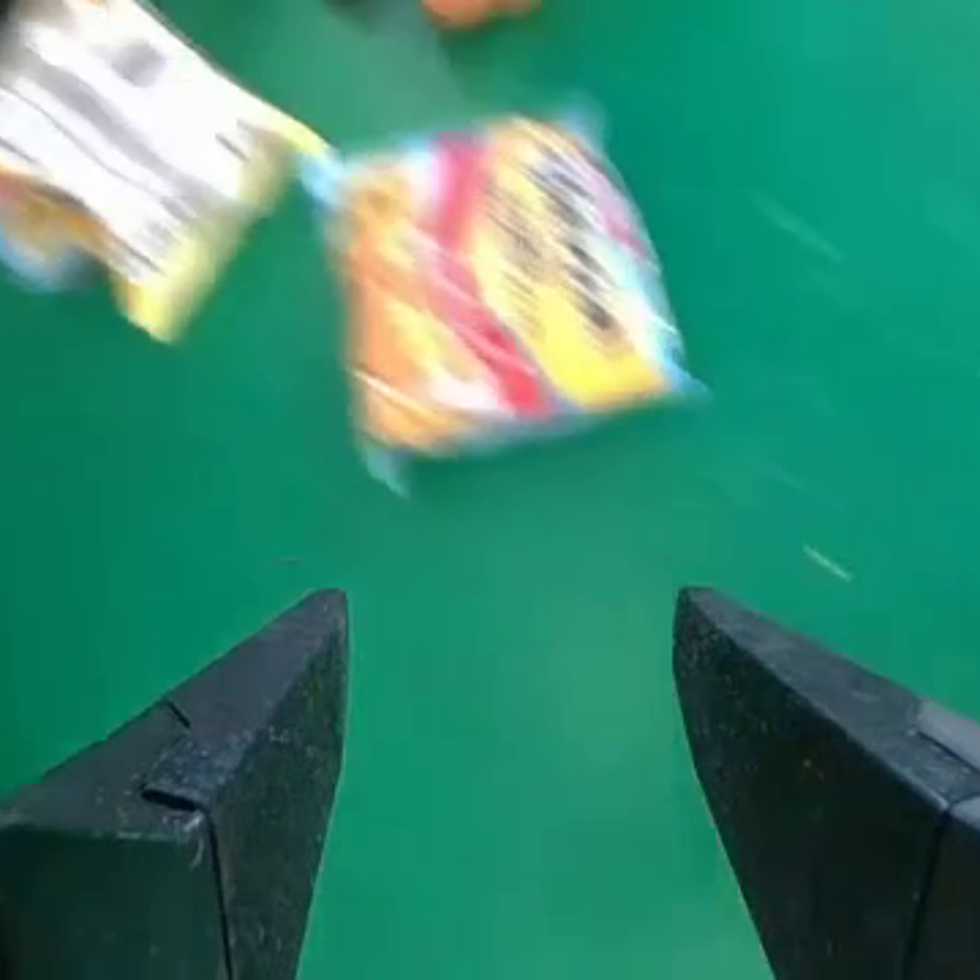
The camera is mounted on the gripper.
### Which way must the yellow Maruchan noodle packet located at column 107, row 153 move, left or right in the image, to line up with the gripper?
Right

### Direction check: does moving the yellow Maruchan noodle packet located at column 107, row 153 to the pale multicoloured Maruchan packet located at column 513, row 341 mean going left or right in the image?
Right

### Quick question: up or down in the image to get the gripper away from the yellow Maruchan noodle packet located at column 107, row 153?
Down

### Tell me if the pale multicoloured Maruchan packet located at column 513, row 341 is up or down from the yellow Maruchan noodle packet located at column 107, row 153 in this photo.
Down

